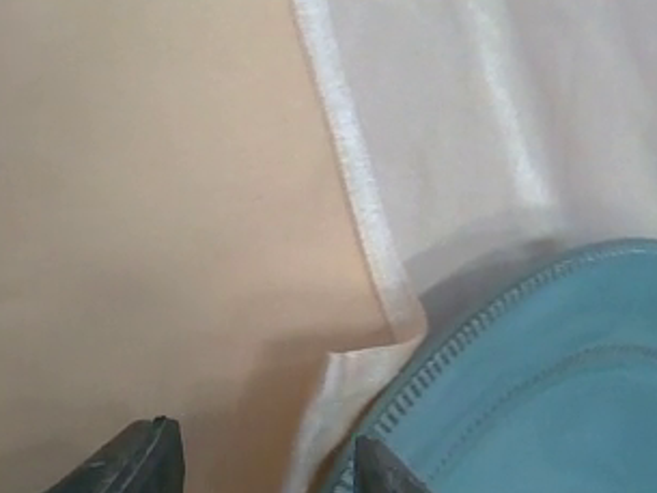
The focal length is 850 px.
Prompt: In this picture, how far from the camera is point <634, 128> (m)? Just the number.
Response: 0.23

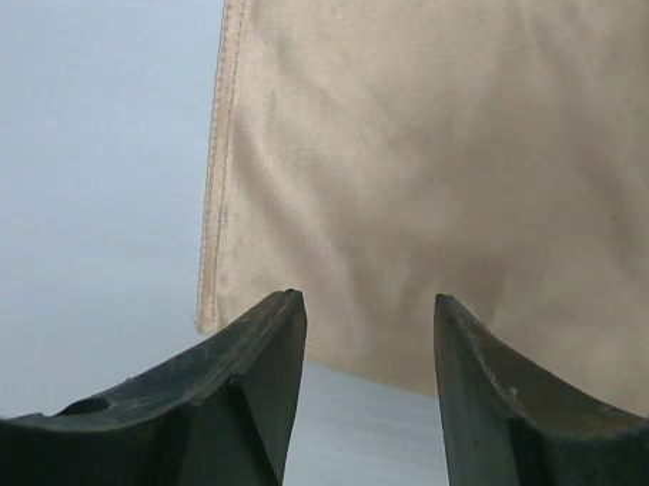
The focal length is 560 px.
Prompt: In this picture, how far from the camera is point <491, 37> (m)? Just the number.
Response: 0.17

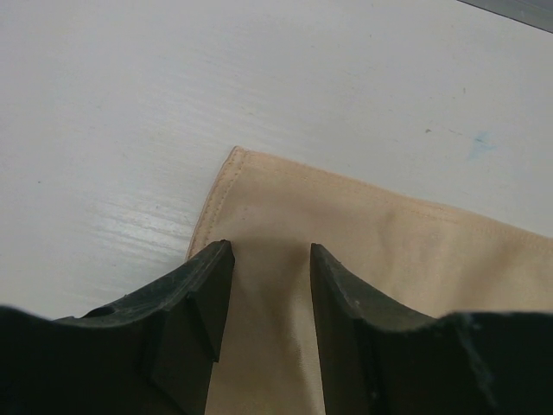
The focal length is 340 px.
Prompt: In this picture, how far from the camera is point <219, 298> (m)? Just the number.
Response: 0.12

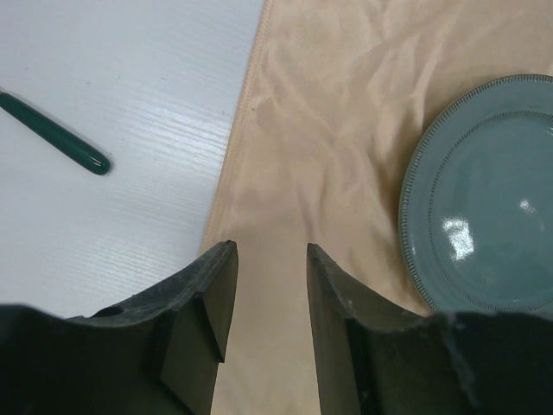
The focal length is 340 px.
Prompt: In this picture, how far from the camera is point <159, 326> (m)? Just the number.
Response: 0.06

